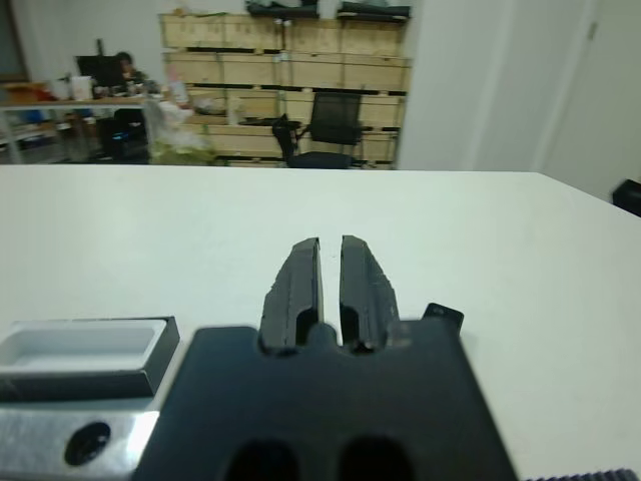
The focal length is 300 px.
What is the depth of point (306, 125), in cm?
247.7
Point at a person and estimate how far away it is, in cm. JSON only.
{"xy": [123, 65], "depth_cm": 290.1}
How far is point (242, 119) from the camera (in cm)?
263.0
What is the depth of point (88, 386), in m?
0.167
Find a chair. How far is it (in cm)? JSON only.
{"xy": [333, 124], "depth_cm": 233.2}
